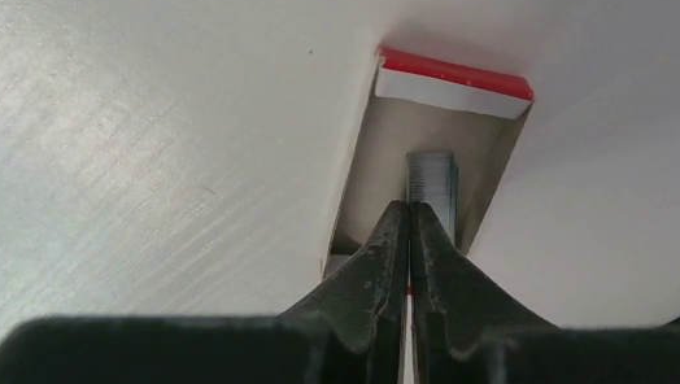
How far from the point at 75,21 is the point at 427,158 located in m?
0.084

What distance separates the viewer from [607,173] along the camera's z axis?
151 millimetres

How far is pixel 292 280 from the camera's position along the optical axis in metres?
0.169

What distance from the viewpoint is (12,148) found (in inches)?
5.45

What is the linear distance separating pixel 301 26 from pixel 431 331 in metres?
0.078

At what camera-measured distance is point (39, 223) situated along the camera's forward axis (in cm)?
15.2

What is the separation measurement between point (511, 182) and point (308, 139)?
57 millimetres

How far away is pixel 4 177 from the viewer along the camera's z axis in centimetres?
14.3

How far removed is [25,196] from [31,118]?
0.023m

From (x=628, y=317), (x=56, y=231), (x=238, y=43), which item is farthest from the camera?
(x=628, y=317)

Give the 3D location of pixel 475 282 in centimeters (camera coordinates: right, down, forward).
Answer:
(2.2, 1.5, 9.0)

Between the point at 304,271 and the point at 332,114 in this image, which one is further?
the point at 304,271

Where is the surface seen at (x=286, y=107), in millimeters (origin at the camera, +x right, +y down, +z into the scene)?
(-12, -20, 134)

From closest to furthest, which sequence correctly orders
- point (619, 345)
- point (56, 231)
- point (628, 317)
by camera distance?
point (619, 345), point (56, 231), point (628, 317)

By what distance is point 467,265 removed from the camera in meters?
0.097

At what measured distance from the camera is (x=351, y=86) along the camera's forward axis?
13.2cm

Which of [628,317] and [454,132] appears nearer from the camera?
[454,132]

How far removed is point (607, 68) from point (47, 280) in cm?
15.9

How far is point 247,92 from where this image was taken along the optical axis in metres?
0.132

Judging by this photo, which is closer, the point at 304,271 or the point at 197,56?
the point at 197,56

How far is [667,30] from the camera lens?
0.409 ft

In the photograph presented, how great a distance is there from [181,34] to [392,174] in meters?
0.061

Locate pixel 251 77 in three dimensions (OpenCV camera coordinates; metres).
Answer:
(-0.020, -0.026, 0.129)
